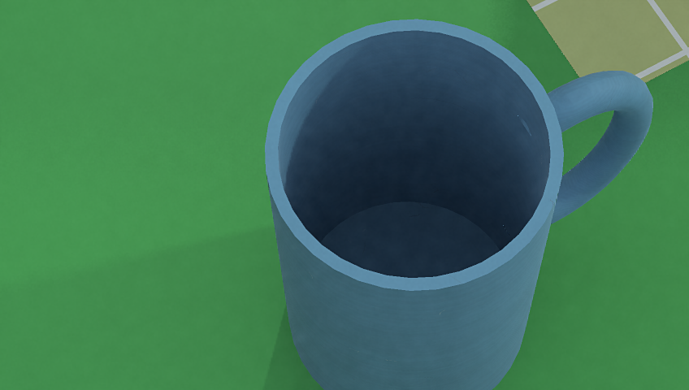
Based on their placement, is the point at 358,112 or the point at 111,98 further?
the point at 111,98

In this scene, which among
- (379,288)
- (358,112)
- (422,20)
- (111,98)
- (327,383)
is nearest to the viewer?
(379,288)

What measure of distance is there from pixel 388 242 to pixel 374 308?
0.101 metres

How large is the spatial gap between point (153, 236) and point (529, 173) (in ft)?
0.414

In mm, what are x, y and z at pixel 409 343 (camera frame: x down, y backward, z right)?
(36, -407, 15)

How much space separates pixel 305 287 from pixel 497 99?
0.215 ft

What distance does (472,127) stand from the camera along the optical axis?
436 mm

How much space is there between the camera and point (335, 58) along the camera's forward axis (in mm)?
399

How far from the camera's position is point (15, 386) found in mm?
477

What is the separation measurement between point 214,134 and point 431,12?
78mm

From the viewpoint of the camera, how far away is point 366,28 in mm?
399

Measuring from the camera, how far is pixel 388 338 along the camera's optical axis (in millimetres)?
405

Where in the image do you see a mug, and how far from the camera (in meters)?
(427,199), 0.490 meters

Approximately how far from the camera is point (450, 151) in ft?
1.495

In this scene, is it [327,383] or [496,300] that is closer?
[496,300]

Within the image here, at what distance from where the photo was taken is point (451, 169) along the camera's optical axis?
0.466 meters

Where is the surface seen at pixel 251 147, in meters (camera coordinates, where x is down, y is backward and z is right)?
(-0.014, -0.505, -0.028)

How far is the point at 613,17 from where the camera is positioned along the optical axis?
0.520 m
